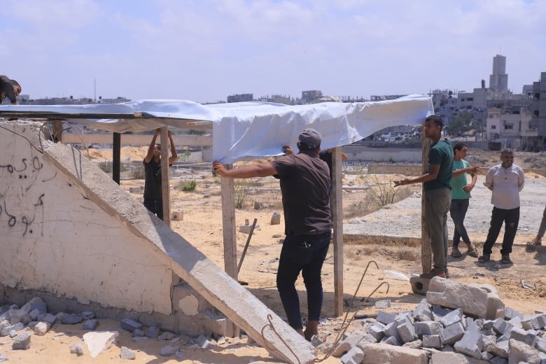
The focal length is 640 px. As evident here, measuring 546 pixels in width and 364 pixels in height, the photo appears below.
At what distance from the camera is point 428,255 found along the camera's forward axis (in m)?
7.69

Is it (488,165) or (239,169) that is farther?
(488,165)

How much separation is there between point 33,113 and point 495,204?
255 inches

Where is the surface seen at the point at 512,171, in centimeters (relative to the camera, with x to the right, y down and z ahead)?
(344, -16, 925)

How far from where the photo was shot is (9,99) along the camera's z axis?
735 cm

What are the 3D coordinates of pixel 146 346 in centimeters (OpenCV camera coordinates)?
(-104, 135, 528)

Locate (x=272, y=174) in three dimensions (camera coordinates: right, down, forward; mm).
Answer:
(-3, -62, 5395)

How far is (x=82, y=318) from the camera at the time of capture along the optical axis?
581 centimetres

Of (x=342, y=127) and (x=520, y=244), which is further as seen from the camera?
(x=520, y=244)

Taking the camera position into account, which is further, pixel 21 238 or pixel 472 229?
pixel 472 229

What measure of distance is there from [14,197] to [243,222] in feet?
27.8

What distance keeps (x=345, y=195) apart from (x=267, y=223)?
7.94 m

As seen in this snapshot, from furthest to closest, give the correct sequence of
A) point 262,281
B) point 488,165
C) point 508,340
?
point 488,165 → point 262,281 → point 508,340

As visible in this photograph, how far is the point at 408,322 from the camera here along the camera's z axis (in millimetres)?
5297

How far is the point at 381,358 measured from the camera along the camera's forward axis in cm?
488

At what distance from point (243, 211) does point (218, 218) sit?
5.46 feet

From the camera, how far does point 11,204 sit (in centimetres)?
618

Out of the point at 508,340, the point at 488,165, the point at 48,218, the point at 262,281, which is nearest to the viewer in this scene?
the point at 508,340

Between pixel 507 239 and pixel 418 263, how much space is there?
1.31m

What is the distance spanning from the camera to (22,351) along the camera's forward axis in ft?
17.0

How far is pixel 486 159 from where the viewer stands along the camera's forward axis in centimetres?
4550

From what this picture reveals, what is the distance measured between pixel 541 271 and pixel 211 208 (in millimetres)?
10085

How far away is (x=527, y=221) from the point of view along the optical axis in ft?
42.2
